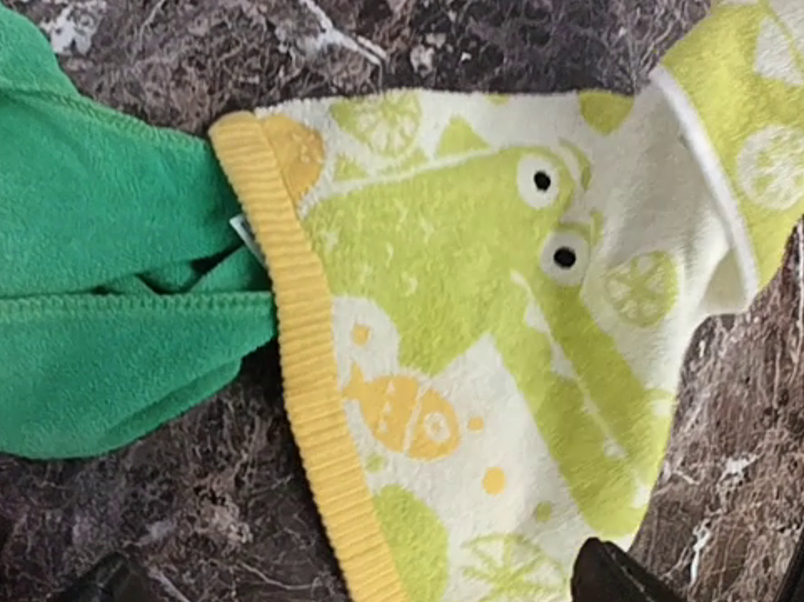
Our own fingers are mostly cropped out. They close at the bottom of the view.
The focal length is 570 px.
Which way must you shift to be aligned with the plain green towel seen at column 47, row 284: left or right? left
Along the gripper's pointing direction, would the plain green towel lie beyond a 100 millimetres advance? no
In the camera on the hand, the plain green towel is how much up or down from the gripper center line, in millimeters? Roughly is fine. Number only. Use signs: + is down. -21
